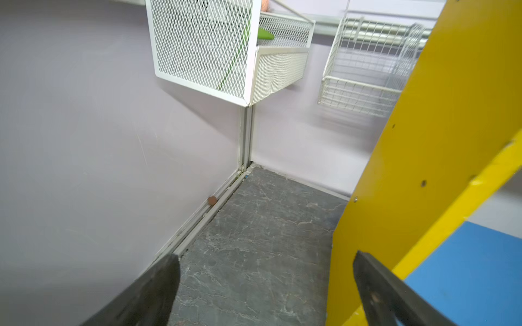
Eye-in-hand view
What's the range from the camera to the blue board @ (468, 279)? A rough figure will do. Approx. 228 mm
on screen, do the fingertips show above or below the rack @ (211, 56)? Below
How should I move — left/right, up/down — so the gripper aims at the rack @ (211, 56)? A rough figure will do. 58 mm left / 93 mm up
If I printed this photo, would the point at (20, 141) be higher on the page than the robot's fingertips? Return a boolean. True
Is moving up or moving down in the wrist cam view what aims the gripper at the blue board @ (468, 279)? Down
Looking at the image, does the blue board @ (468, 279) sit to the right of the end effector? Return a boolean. True
